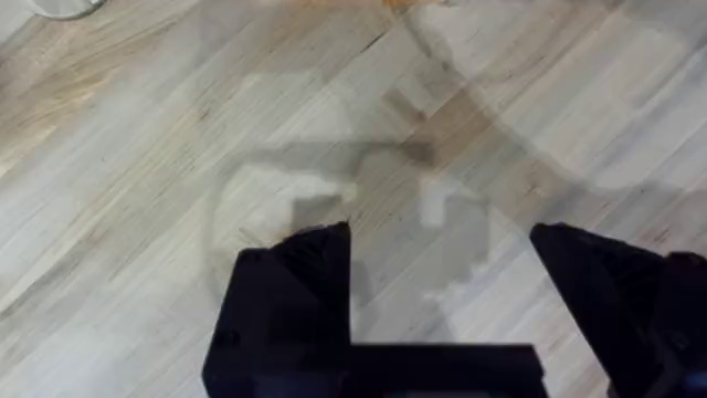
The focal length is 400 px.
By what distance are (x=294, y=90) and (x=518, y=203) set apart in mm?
245

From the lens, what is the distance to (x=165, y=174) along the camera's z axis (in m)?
0.380

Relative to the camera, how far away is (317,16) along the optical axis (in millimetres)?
385

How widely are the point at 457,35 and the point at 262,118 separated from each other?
0.206 meters

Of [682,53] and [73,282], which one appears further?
[682,53]

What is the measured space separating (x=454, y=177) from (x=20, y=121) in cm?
41.2

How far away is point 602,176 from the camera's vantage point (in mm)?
399

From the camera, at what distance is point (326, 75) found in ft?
1.267

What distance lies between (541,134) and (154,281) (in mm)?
400

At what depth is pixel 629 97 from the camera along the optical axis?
400mm

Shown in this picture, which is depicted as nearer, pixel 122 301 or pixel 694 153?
pixel 122 301

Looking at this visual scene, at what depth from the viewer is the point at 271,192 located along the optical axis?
38.4 centimetres

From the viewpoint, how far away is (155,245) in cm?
38.0

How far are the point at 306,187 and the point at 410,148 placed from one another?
107 mm

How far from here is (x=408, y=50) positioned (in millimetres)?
390

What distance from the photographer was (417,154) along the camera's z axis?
39.1 cm

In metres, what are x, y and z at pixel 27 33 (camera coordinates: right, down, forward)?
(-0.300, -0.157, 0.373)

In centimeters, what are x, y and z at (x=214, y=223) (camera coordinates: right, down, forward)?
(-12.9, 2.0, 38.2)

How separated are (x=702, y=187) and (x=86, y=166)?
0.601m

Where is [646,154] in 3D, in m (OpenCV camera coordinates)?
(0.296, -0.049, 0.401)
